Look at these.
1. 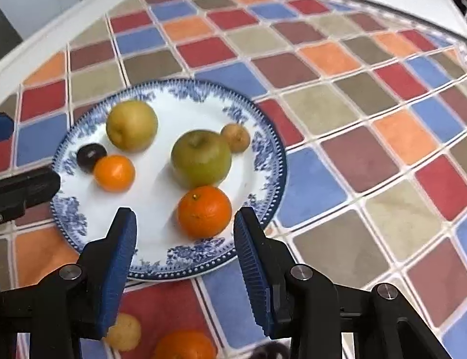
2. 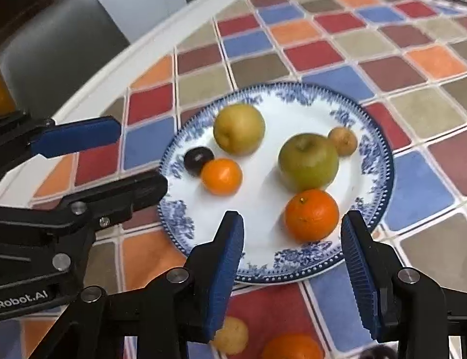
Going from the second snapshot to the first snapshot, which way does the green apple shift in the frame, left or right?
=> Left
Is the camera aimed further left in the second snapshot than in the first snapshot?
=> Yes
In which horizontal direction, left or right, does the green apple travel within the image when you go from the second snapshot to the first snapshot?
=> Left
